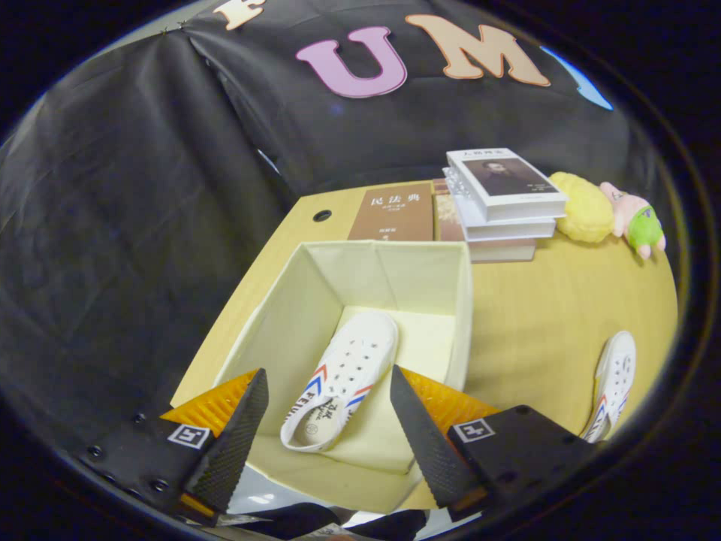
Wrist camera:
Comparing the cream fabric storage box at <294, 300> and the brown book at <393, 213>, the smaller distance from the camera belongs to the cream fabric storage box.
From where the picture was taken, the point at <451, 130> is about 60.2 cm away.
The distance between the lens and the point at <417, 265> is 25.9 cm.
